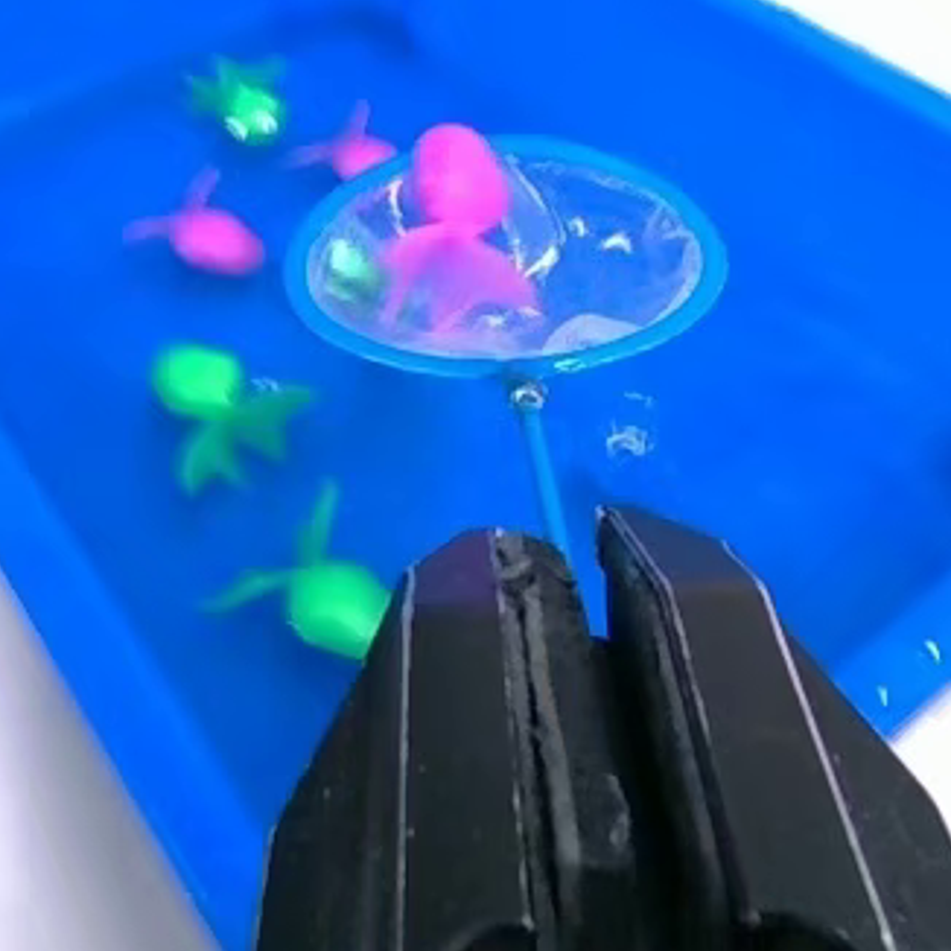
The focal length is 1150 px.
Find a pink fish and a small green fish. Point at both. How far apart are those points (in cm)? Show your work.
Pink fish: at (214, 240), depth ≈ 28.7 cm
Small green fish: at (240, 94), depth ≈ 32.5 cm
Offset across the image ≈ 4.9 cm
Depth offset = 32.5 - 28.7 = 3.8 cm
Total distance = sqrt(offset across the image^2 + depth offset^2) = sqrt(4.9^2 + 3.8^2) = 6.2 cm
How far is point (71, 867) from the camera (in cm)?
21.8
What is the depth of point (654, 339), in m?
0.205
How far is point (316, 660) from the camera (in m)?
0.223
